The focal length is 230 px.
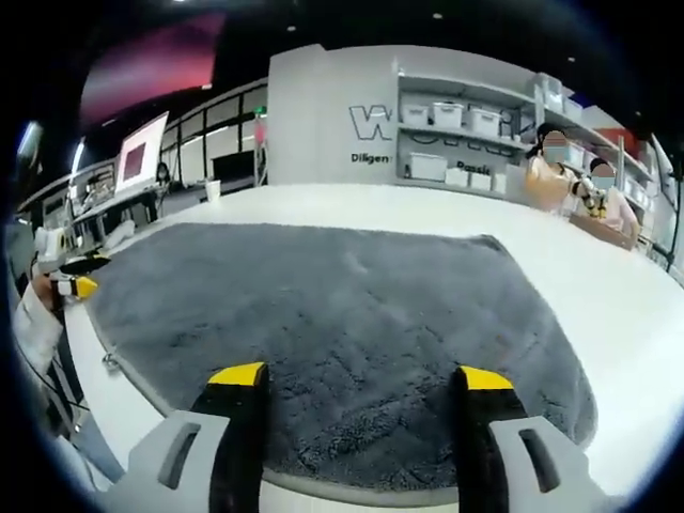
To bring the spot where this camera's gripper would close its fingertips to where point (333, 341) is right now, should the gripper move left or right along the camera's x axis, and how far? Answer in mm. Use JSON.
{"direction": "left", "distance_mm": 25}

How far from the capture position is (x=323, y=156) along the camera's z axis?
2646 mm

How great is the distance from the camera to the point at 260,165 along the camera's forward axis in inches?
101.01

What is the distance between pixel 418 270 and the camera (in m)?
0.23

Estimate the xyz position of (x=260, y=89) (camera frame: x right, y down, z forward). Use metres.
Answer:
(-1.650, -3.087, 2.775)

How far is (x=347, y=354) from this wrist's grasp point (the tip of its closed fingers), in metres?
0.02

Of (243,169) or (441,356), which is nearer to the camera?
(441,356)

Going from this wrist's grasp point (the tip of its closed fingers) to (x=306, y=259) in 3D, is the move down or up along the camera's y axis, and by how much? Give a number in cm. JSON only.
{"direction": "up", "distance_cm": 6.3}

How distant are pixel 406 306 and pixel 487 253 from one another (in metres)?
0.18

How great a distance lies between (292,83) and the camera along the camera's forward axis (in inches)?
86.96

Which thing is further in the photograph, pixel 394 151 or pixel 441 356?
pixel 394 151

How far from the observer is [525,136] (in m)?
1.86

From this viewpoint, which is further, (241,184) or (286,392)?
(241,184)

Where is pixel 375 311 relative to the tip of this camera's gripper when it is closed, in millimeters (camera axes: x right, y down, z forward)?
(4, -21, 41)

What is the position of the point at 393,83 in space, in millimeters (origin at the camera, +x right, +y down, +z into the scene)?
(476, -2234, 2072)

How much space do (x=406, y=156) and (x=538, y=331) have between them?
2.74m

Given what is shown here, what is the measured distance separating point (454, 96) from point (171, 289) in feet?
9.88

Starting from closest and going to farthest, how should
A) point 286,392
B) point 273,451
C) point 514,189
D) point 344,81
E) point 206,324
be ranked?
1. point 273,451
2. point 286,392
3. point 206,324
4. point 514,189
5. point 344,81

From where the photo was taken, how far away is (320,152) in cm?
262.5

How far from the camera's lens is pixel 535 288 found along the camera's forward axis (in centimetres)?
19.9

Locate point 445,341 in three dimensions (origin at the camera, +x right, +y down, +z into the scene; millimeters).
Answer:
(59, 50, 135)

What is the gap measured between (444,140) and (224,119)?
389.4cm

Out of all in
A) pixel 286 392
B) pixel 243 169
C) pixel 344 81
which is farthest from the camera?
pixel 243 169

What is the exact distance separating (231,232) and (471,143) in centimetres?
283.1

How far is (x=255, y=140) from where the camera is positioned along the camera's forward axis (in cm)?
239.8

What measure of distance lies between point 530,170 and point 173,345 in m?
1.57

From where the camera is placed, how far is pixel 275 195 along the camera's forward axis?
2.609 feet
